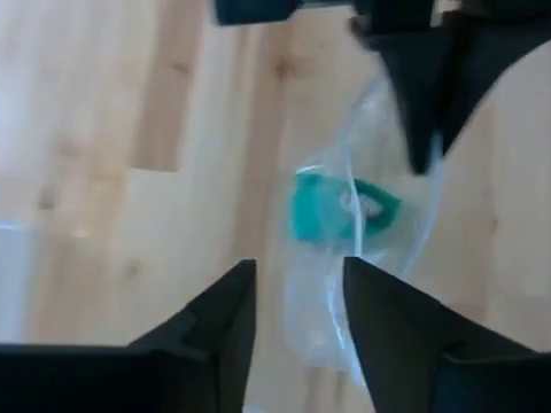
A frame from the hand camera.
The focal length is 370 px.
1. Find the depth of the spot at pixel <250, 209>.
It's about 31.8 centimeters away.
2. What's the depth to the spot at pixel <147, 184>?
Roughly 32.6 centimeters.
3. I'd like the distance from the camera to the spot at pixel <243, 39>.
It's roughly 34.6 centimeters from the lens.
4. How far into the scene is the spot at pixel <23, 193>, counting from the camera?
33.0 centimeters or so.
5. 20 centimeters — is the spot at pixel <78, 83> closer than that to the camera?
No.
